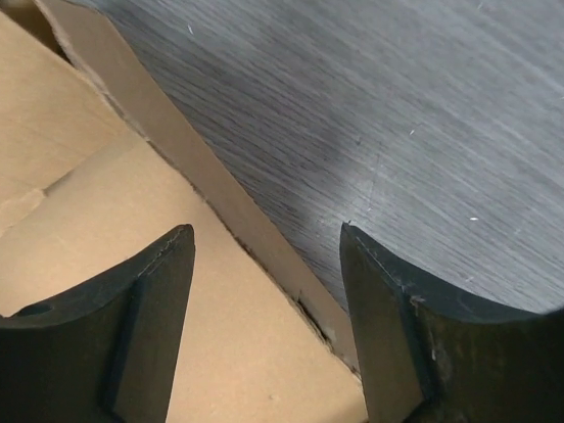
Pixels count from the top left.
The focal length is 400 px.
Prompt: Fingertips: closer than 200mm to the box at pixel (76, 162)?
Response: yes

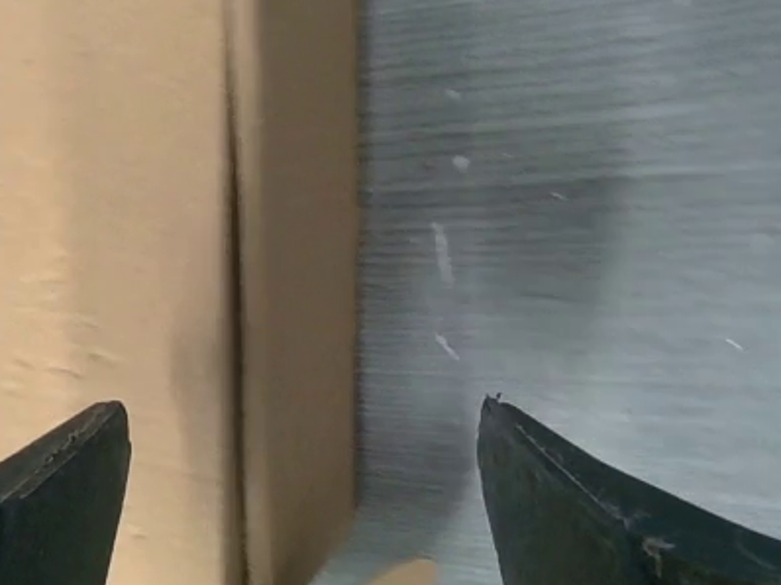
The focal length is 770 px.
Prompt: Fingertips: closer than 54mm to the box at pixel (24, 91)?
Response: no

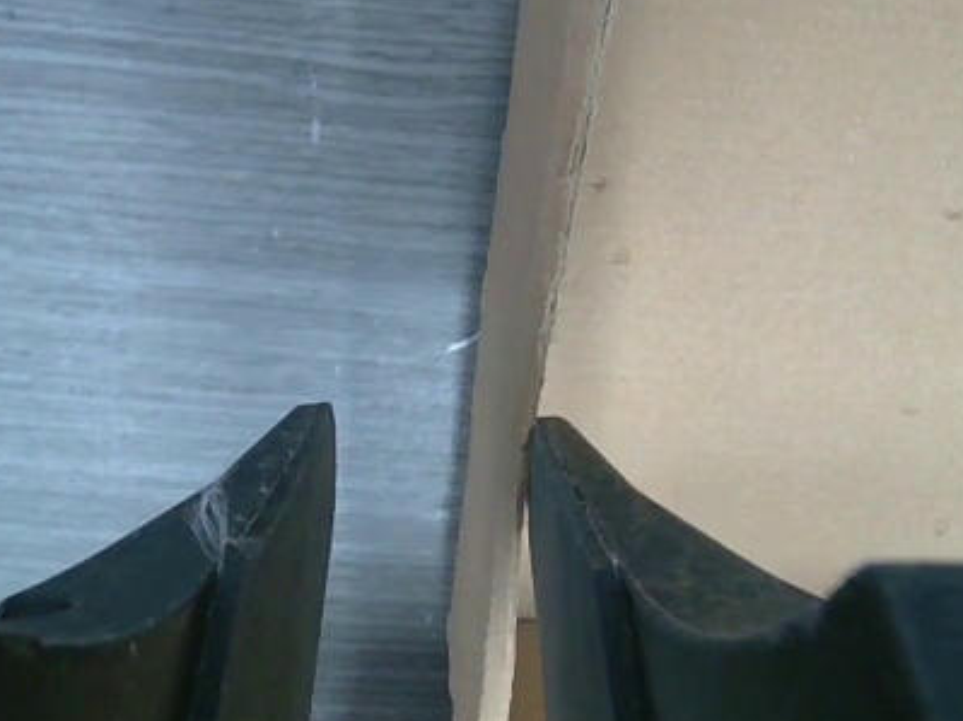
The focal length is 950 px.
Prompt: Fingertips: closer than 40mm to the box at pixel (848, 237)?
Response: no

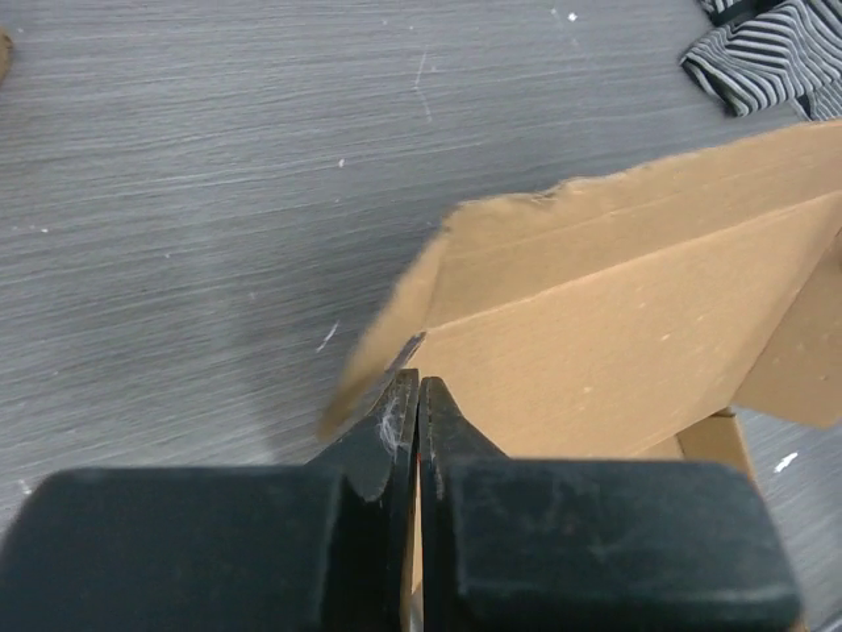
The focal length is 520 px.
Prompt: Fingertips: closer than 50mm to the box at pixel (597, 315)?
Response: no

